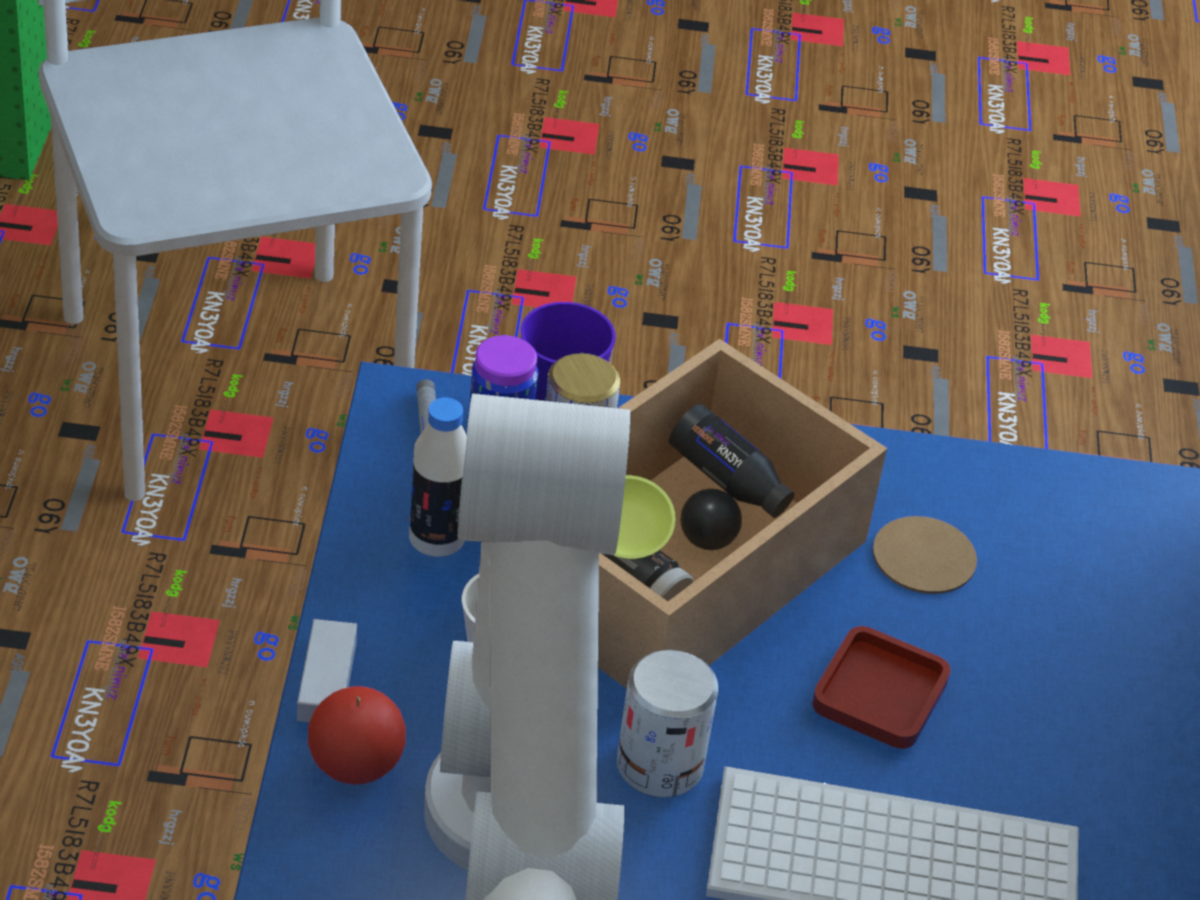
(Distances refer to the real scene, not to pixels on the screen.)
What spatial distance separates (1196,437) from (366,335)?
123.5cm

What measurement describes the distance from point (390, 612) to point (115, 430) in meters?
1.453

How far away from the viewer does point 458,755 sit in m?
2.048

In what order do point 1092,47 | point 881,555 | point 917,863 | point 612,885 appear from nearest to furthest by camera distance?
point 612,885
point 917,863
point 881,555
point 1092,47

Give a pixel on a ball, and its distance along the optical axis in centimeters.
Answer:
(711, 519), 238.0 centimeters

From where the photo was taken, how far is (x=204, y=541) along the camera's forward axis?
3547 millimetres

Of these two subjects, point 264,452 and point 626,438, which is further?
point 264,452

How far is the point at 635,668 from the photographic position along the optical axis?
7.093 ft

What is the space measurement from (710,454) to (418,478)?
27.0cm

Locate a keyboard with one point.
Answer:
(878, 847)

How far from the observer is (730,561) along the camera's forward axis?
7.371 feet

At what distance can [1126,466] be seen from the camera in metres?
2.558

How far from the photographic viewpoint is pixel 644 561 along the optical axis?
90.97 inches

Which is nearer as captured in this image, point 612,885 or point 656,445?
point 612,885

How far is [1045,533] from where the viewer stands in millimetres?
2480

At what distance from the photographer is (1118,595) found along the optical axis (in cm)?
242.9

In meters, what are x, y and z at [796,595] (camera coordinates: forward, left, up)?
(2.389, -0.179, -0.132)

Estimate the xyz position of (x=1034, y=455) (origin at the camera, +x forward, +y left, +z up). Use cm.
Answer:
(255.7, -42.3, -0.5)

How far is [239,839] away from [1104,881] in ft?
4.355
